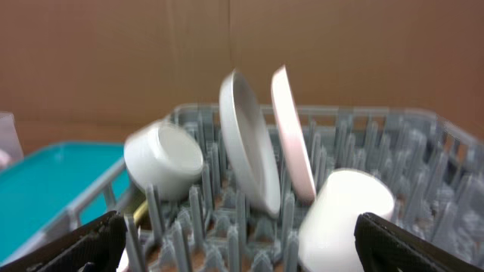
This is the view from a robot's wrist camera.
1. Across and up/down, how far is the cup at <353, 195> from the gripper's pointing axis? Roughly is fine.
Right: 9 cm / down: 6 cm
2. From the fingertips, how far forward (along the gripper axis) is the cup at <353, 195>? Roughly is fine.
9 cm
